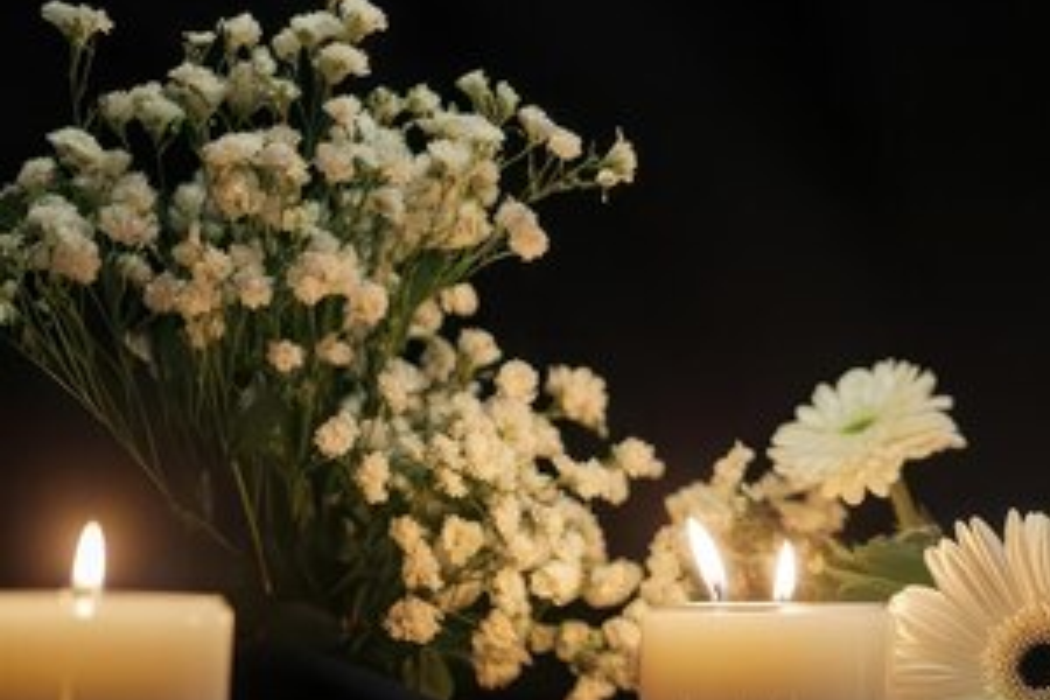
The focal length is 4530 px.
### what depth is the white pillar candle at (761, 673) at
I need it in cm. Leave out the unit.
136

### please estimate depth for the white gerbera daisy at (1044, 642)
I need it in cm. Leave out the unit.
142

